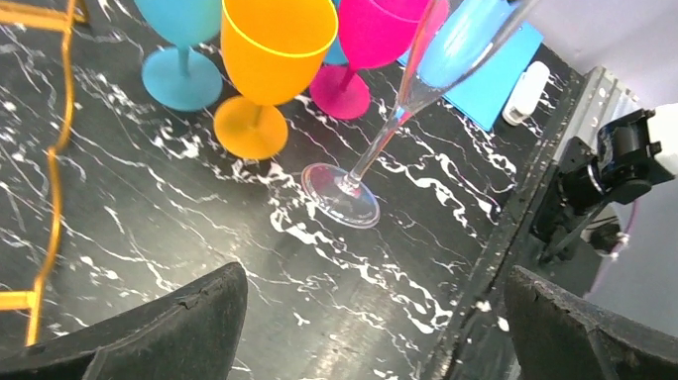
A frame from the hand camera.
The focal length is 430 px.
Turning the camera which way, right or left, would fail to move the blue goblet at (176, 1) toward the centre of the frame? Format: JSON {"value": "right"}
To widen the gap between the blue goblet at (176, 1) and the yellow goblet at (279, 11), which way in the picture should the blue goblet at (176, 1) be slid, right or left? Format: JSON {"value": "left"}
